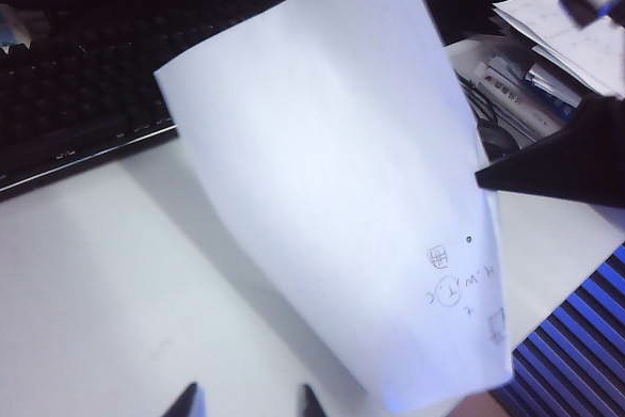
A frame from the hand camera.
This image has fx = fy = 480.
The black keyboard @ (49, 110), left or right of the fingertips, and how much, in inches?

The sideways correction needed to align the end effector with the black keyboard @ (49, 110) is 7.8 in left.

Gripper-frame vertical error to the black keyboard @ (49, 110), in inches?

The TCP, moving up or down in gripper coordinates to center on the black keyboard @ (49, 110), needs to go 2.1 in down.

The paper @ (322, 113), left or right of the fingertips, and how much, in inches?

The sideways correction needed to align the end effector with the paper @ (322, 113) is 0.9 in right.

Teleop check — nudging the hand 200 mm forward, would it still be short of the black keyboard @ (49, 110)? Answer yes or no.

Yes

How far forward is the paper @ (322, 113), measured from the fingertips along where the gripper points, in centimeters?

Along where the gripper points, the separation between its tips and the paper @ (322, 113) is 19.4 cm.

